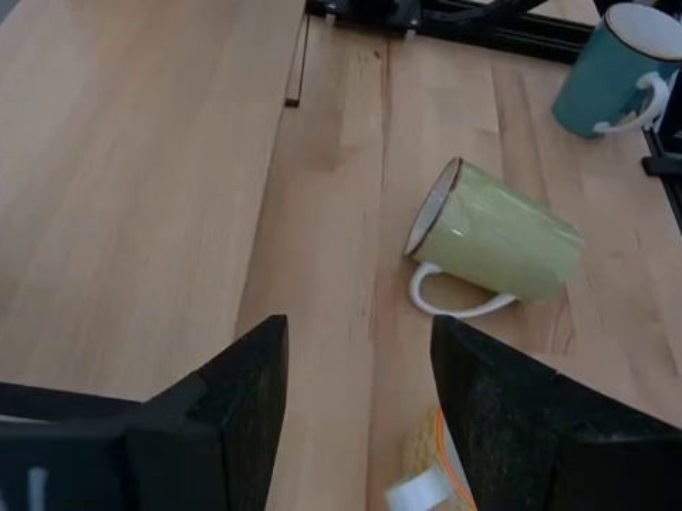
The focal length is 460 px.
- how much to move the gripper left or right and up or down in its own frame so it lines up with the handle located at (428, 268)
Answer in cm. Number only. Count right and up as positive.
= [7.6, -8.5]
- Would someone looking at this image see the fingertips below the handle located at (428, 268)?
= yes
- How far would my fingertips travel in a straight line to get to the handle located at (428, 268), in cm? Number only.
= 29.2
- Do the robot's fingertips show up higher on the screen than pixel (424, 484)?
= yes
